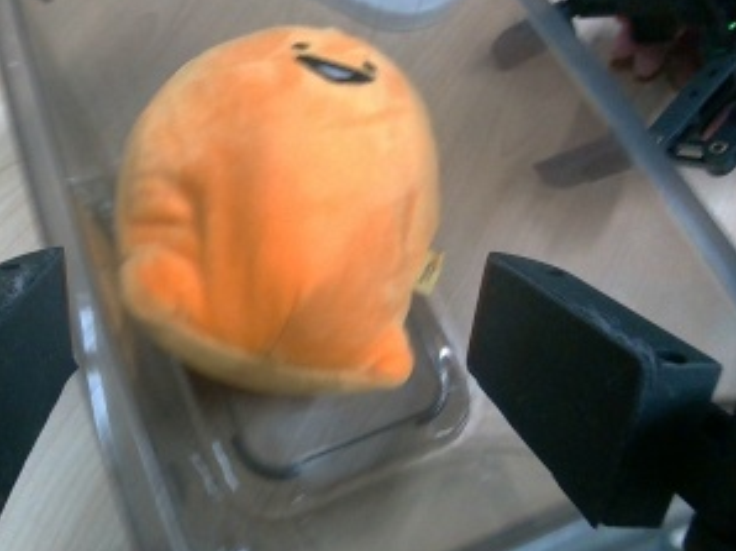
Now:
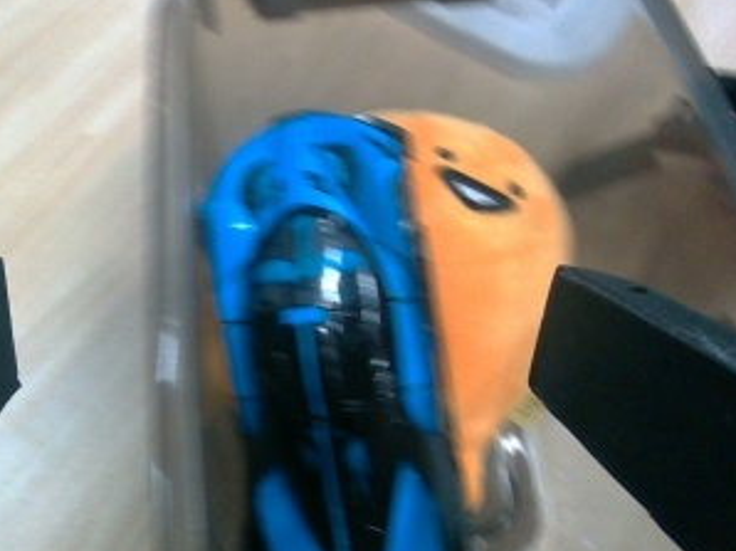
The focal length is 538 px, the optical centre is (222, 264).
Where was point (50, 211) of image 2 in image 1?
out of view
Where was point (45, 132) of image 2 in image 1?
out of view
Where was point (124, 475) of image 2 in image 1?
out of view
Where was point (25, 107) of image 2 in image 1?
out of view
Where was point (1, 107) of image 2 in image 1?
out of view
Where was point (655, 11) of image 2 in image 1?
out of view
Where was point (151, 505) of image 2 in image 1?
hidden
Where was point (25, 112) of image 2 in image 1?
out of view
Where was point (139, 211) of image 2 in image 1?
out of view
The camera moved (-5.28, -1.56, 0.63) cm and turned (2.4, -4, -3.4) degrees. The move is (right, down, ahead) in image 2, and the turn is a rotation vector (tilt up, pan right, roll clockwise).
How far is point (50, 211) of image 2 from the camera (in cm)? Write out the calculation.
Match in image 1: out of view, so can't triangulate
Estimated depth ≈ 30.2 cm
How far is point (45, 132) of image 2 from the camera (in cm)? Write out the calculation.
Match in image 1: out of view, so can't triangulate
Estimated depth ≈ 32.4 cm
